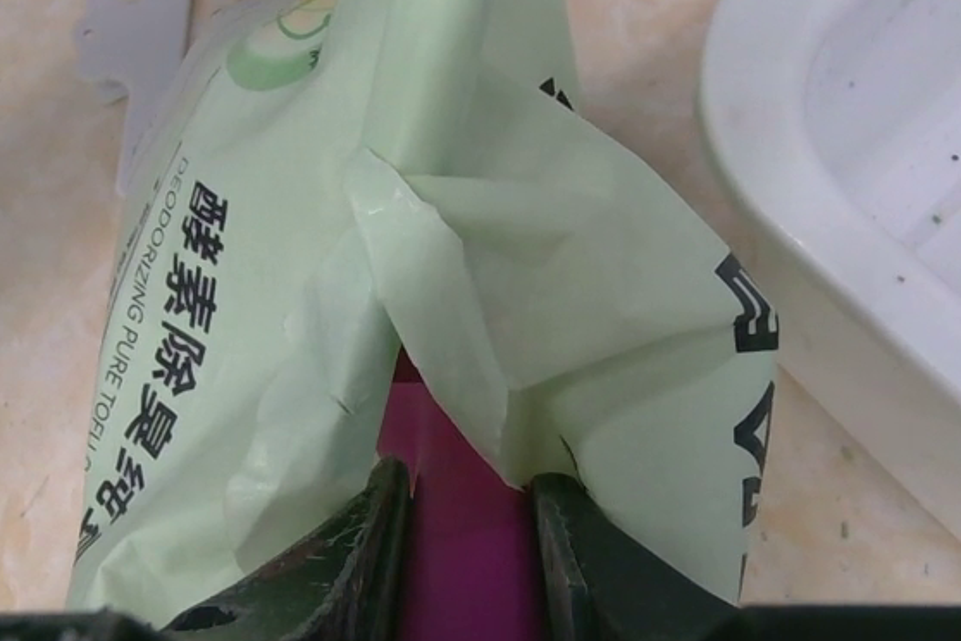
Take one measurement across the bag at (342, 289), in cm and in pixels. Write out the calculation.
Physical size: about 11.2 cm
Edge pixels: (112, 289), (755, 289)
Apparent size = 755 - 112 = 643 px
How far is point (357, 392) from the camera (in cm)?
9.9
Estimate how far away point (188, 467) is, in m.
0.116
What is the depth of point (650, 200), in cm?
11.0
